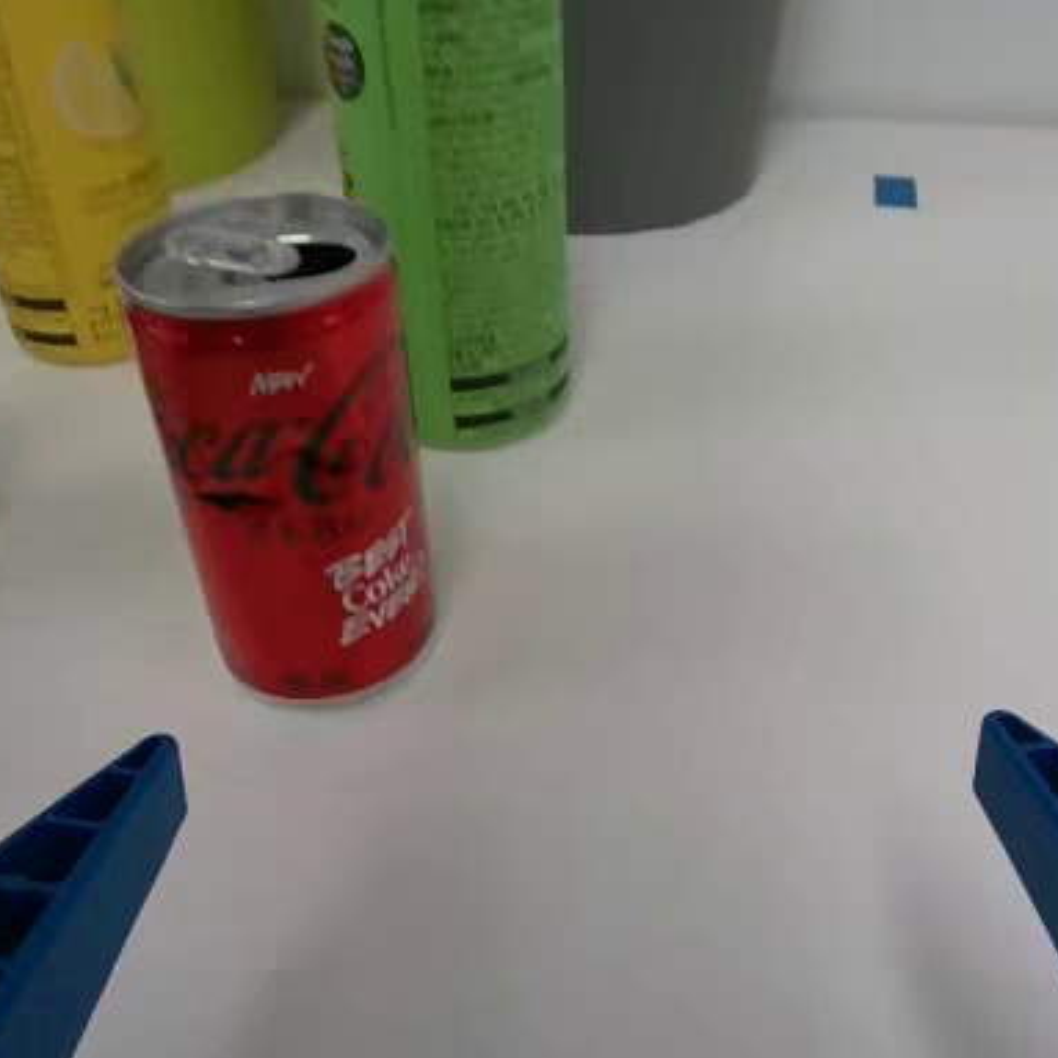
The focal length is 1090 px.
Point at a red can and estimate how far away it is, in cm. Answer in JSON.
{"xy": [285, 454], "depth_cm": 20.7}
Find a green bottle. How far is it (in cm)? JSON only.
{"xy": [451, 139], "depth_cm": 27.6}
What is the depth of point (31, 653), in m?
0.264
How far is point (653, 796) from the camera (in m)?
0.228
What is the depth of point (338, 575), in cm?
22.6
